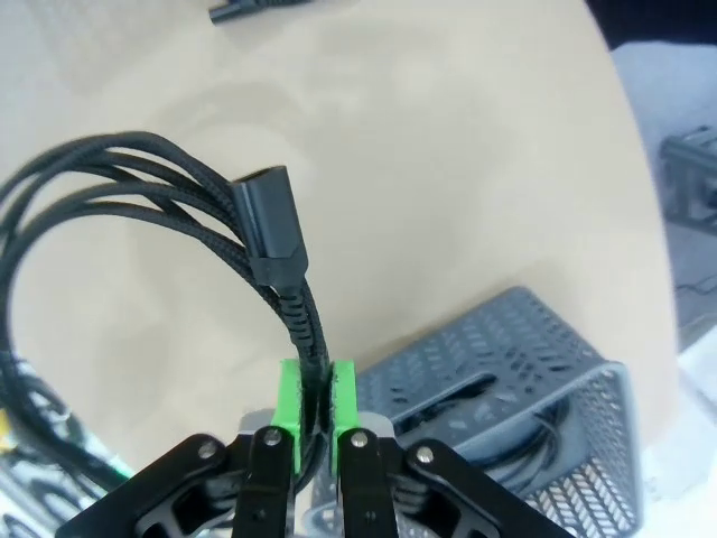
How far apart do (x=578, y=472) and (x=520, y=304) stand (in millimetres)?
281

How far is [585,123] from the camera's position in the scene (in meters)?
0.255

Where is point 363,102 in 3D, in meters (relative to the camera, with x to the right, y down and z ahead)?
(0.004, -0.115, 0.248)

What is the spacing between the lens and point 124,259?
0.284 m

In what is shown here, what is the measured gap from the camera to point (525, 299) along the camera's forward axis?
0.947ft

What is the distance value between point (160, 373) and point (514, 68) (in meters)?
0.373

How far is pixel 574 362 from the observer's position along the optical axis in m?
0.205

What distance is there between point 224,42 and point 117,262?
18.5cm

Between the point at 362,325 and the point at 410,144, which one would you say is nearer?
the point at 410,144

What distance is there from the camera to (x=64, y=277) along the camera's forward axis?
0.941 ft

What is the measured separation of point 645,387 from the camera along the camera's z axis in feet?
1.208

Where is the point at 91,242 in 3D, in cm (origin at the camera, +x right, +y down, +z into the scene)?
(-21.2, -3.0, 27.6)

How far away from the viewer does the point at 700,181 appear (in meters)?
1.054

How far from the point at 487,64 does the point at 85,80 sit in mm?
286

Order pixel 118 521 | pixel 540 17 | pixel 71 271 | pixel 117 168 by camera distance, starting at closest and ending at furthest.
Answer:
pixel 118 521, pixel 117 168, pixel 540 17, pixel 71 271

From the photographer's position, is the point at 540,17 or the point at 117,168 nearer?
the point at 117,168

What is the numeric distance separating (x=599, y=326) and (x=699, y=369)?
5.083 ft

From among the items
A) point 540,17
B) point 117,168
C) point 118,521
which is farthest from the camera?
point 540,17

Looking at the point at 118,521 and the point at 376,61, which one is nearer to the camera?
the point at 118,521

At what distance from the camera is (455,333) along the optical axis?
303mm

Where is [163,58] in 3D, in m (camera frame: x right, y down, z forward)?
(-0.132, -0.150, 0.226)

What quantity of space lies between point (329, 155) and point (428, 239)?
3.60 inches

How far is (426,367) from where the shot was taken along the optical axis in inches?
11.34
